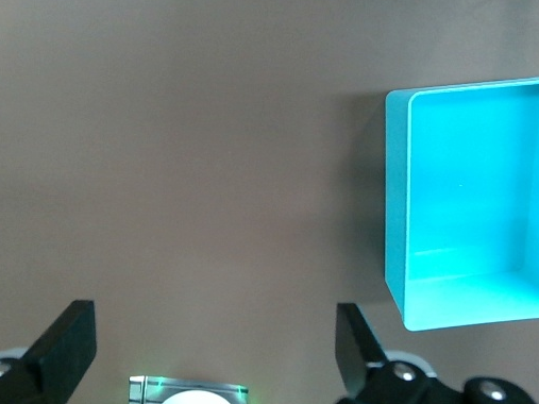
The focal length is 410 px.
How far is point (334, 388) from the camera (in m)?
0.688
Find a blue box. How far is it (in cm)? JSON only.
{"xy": [486, 155], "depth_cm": 58.5}
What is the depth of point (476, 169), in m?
0.591
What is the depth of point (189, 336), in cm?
65.5
